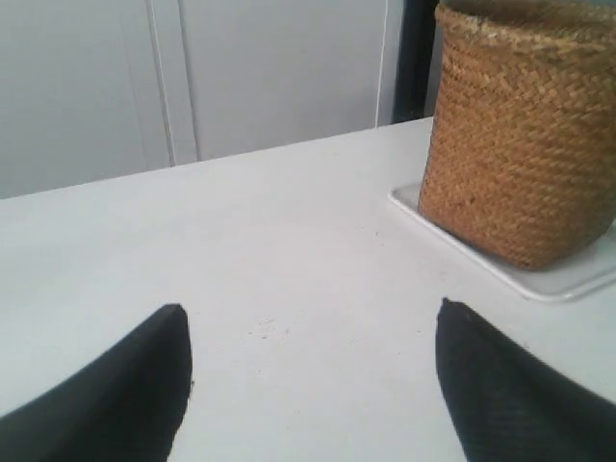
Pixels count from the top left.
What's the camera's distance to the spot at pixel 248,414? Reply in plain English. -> From where the picture was taken, the spot at pixel 248,414 is about 336 millimeters away.
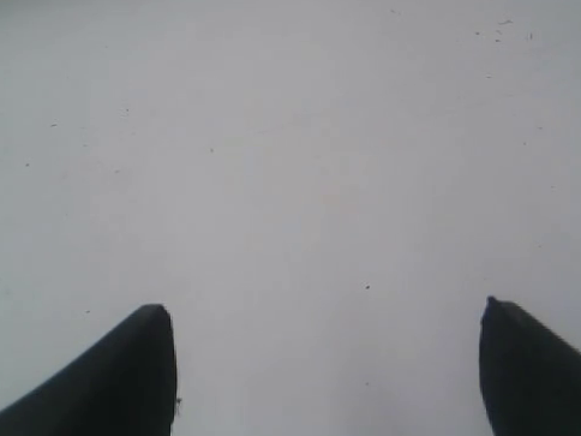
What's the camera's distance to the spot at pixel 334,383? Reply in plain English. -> From where the picture was taken, the spot at pixel 334,383 is about 230 millimeters away.
